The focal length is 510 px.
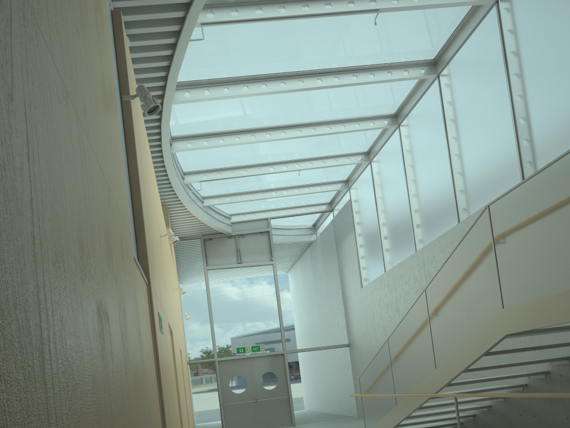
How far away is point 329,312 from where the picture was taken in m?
14.8

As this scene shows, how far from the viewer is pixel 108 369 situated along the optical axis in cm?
148

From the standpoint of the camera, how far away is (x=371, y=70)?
30.6ft

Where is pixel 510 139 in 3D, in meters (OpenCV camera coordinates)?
(3.03, -0.94, 7.47)

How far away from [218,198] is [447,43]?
21.6ft

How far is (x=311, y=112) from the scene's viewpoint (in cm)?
1037

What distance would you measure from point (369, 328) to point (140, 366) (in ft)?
36.6

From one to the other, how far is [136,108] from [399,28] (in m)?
5.08

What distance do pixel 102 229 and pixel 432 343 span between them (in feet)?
17.2

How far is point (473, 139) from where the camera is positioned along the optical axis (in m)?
8.39

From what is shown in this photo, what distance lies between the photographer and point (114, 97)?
9.57 ft

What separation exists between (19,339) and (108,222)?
1228 mm

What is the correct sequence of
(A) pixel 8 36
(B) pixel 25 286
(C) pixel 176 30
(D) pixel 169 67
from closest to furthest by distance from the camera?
(B) pixel 25 286
(A) pixel 8 36
(C) pixel 176 30
(D) pixel 169 67

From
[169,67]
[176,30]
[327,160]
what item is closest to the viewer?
[176,30]

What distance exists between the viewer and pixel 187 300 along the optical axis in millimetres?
14298

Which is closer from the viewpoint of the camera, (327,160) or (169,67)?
(169,67)

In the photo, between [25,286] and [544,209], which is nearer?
[25,286]

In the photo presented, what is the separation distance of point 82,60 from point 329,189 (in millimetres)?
12412

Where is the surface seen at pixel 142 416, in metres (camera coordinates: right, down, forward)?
(-0.63, 0.87, 2.12)

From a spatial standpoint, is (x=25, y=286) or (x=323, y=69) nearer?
(x=25, y=286)

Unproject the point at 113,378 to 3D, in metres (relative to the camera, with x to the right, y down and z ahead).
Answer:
(-0.54, 0.50, 1.54)

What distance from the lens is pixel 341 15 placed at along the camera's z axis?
7516mm

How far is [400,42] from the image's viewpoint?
347 inches
